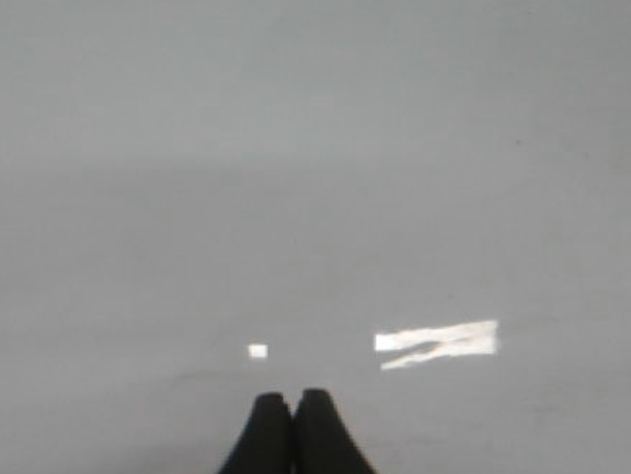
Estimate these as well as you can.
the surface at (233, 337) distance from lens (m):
0.150
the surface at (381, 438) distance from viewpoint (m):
0.149
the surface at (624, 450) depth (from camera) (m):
0.148
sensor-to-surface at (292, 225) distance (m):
0.151
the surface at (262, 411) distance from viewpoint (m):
0.103
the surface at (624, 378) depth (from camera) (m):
0.149
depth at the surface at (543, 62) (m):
0.153
